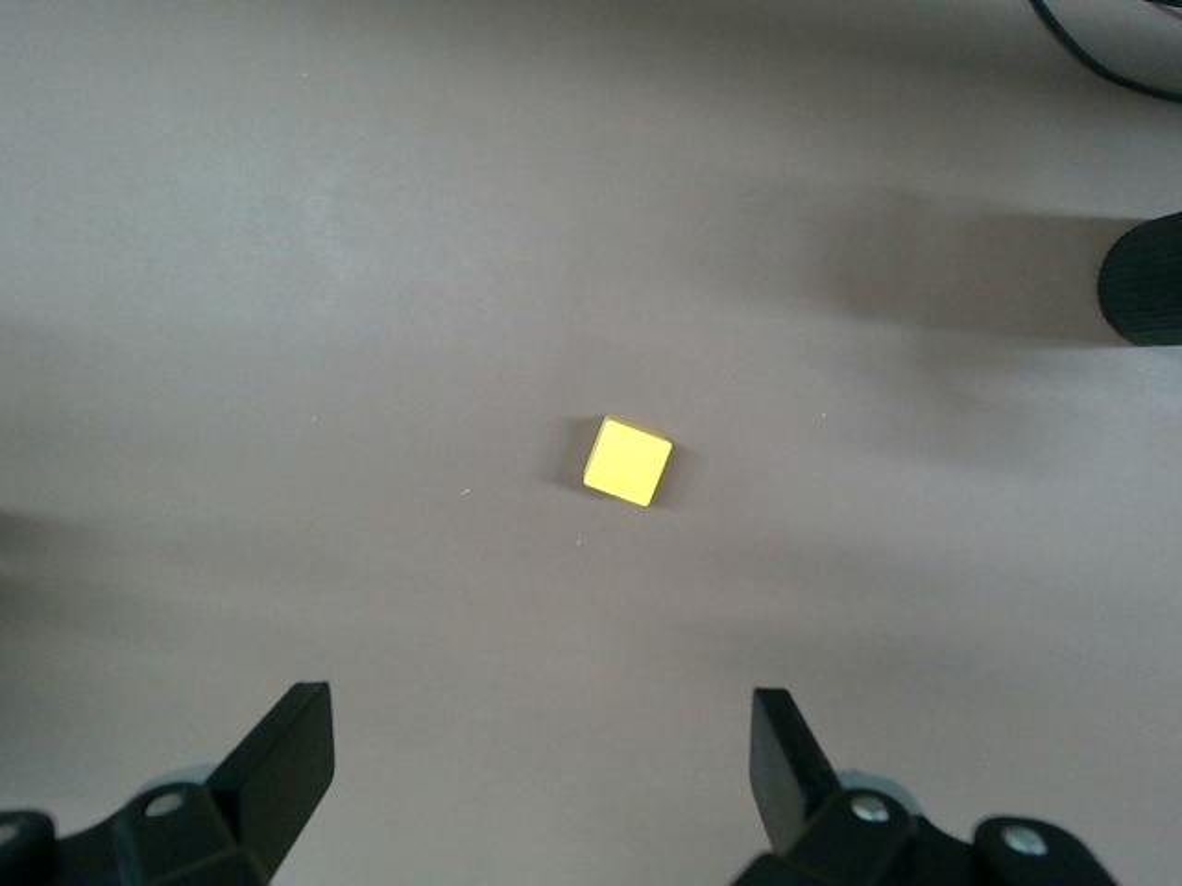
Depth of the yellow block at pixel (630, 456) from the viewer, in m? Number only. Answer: 0.511
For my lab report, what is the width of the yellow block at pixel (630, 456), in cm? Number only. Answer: 5.0
